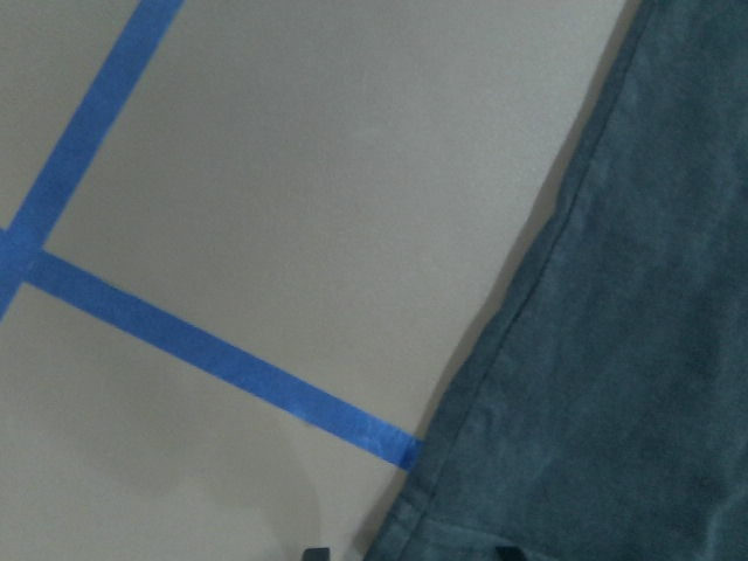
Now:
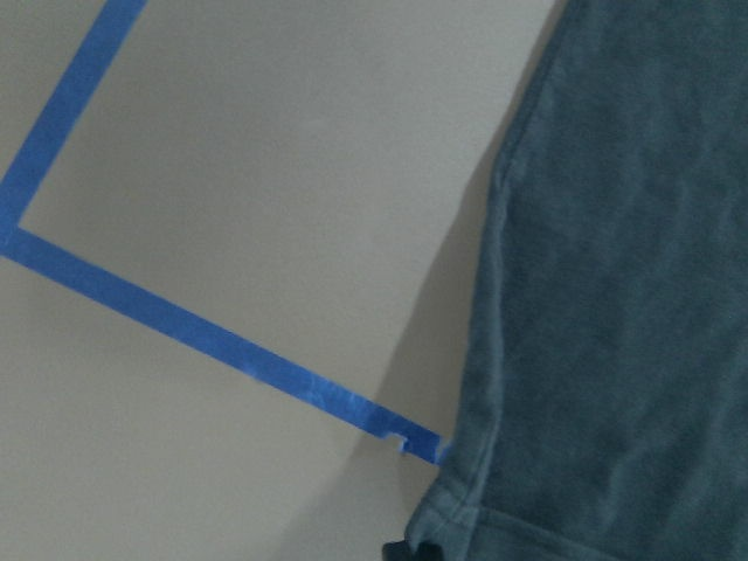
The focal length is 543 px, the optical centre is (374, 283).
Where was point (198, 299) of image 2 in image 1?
[241, 330]
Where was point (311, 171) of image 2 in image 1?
[367, 184]
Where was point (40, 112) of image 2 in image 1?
[68, 122]
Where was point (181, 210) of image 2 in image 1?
[223, 230]
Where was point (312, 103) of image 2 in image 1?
[368, 109]
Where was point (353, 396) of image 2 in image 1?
[414, 439]
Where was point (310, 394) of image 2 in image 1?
[366, 436]
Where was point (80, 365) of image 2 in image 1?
[109, 405]
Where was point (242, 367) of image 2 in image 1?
[290, 406]
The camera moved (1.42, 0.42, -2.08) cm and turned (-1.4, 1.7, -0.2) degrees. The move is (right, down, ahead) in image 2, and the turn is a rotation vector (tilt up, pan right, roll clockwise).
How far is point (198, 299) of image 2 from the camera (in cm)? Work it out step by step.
In image 1: (241, 330)
Lens distortion: small
Corrected for the turn = (241, 330) rotated by (1.4, -1.7, 0.2) degrees = (224, 316)
Shift in x = 224 - 198 = 26 px
Pixels from centre = 224 - 374 = -150 px
Depth = (focal length * move right - pixels from centre * move ahead) / shift = (543 * 1.42 - (-150) * (-2.08)) / 26 = (771.06 - 312) / 26 = 459.06 / 26 = 17.7 cm
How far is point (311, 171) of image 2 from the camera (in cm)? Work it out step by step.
In image 1: (367, 184)
Lens distortion: small
Corrected for the turn = (367, 184) rotated by (1.4, -1.7, 0.2) degrees = (351, 170)
Shift in x = 351 - 311 = 40 px
Pixels from centre = 351 - 374 = -23 px
Depth = (focal length * move right - pixels from centre * move ahead) / shift = (543 * 1.42 - (-23) * (-2.08)) / 40 = (771.06 - 47.84) / 40 = 723.22 / 40 = 18.1 cm
